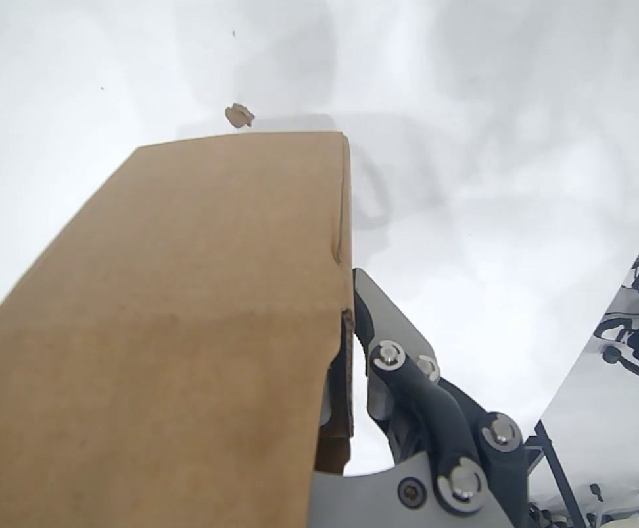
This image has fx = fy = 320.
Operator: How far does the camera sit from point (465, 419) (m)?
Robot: 0.067 m.
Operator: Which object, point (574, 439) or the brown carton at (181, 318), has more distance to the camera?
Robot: Point (574, 439).
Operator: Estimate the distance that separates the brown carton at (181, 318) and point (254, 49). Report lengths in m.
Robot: 0.136 m.
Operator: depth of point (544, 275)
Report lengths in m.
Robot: 0.195 m.
